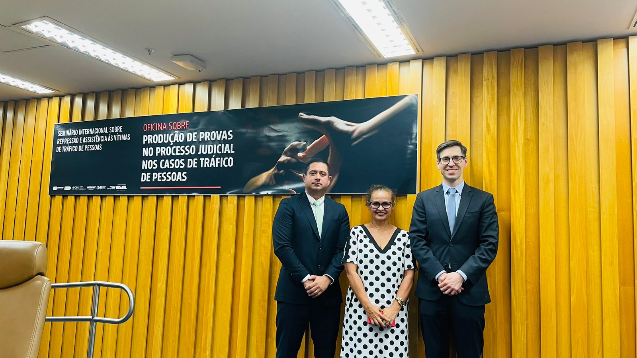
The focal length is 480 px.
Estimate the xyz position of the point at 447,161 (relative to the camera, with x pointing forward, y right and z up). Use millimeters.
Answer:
(3805, 1028, 141)

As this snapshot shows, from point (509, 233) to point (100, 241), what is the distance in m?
4.35

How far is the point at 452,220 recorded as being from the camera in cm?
371

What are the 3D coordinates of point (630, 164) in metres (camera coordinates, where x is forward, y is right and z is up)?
(3.71, 2.42, 0.11)

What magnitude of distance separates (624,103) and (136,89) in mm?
4951

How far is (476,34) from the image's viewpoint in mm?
3873

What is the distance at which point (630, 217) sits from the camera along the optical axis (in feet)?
12.0

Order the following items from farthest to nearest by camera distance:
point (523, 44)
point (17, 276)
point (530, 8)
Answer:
1. point (523, 44)
2. point (530, 8)
3. point (17, 276)

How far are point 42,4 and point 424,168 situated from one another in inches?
131

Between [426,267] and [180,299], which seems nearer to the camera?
[426,267]

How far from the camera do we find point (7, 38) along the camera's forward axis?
4234mm

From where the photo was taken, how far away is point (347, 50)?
169 inches

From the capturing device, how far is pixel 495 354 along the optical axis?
3875 millimetres

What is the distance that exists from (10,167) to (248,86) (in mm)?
3534

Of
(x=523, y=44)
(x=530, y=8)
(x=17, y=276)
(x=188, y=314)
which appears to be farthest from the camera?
(x=188, y=314)

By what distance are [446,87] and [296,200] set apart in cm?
169

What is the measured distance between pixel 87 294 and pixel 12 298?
2879 mm

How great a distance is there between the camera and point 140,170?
5.39 m

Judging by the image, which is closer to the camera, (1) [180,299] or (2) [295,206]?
(2) [295,206]

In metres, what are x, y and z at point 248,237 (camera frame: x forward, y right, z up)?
(4.81, -0.70, -0.59)

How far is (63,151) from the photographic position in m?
5.85

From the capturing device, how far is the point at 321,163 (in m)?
4.29
